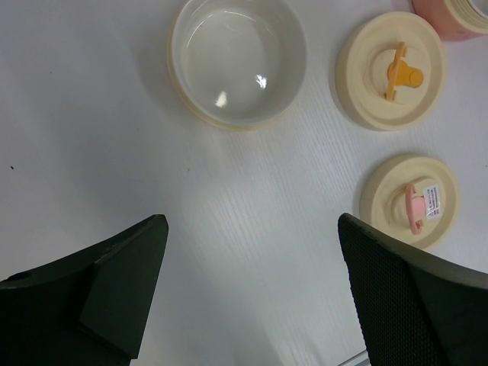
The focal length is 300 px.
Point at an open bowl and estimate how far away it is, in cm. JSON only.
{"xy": [238, 61], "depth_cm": 27.3}
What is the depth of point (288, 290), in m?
0.334
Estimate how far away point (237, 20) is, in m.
0.261
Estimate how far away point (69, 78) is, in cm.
25.3
